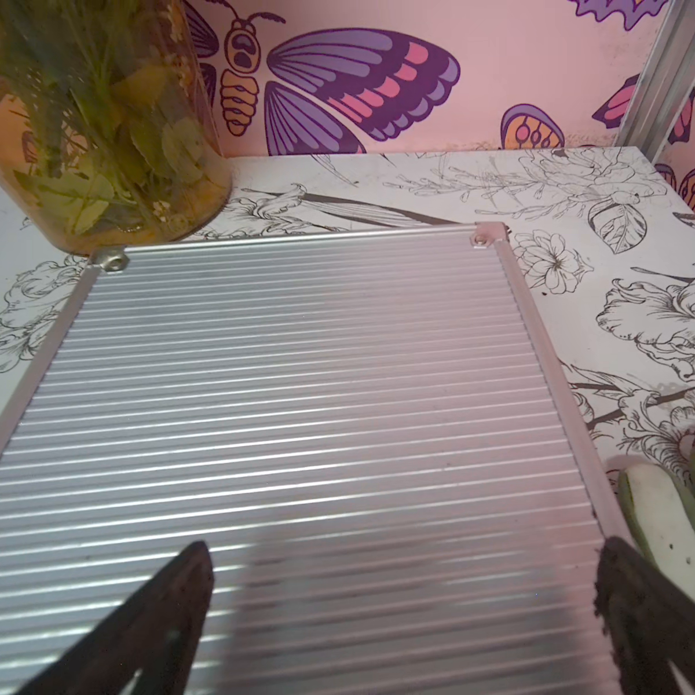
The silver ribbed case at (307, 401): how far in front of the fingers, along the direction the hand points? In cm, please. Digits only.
5.7
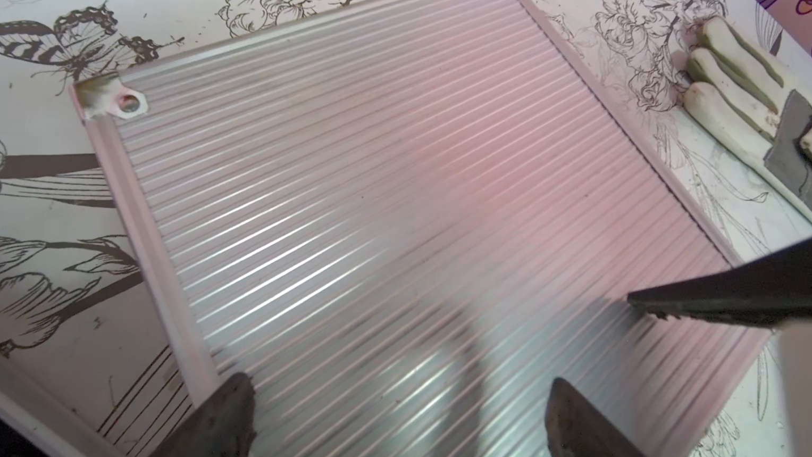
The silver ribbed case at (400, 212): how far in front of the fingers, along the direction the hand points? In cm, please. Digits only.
5.0
